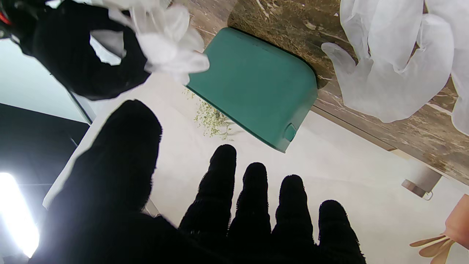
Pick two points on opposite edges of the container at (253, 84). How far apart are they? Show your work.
True size ≈ 14.6 cm
Edges: (233, 120), (277, 47)
Size in the image = √((277 − 233)² + (120 − 47)²) = 85 px
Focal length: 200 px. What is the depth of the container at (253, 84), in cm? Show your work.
Depth = focal length × true size ÷ size in the image = 200 × 14.6 ÷ 85 = 34.4 cm
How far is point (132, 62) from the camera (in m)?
0.21
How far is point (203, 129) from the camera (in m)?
0.79
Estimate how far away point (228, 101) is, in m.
0.35
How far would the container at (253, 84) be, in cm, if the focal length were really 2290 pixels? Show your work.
Depth = focal length × true size ÷ size in the image = 2290 × 14.6 ÷ 85 = 393.3 cm
